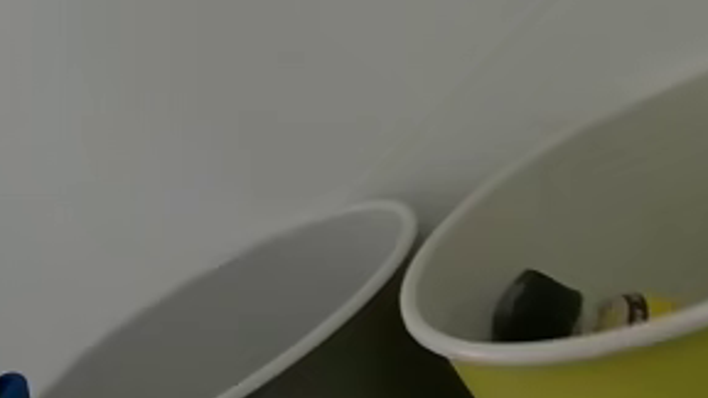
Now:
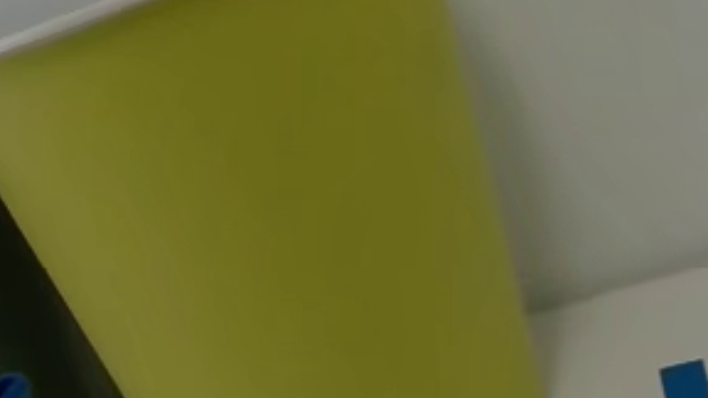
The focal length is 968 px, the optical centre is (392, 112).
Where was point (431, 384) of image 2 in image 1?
out of view
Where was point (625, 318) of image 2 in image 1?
out of view
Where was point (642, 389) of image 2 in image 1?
out of view
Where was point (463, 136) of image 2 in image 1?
out of view
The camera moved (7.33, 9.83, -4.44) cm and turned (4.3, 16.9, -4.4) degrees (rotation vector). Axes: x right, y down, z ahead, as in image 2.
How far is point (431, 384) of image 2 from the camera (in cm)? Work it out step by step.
Same point in image 1: out of view, so can't triangulate
Estimated depth ~ 34.6 cm
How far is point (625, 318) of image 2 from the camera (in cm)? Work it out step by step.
Same point in image 1: out of view, so can't triangulate
Estimated depth ~ 47.1 cm
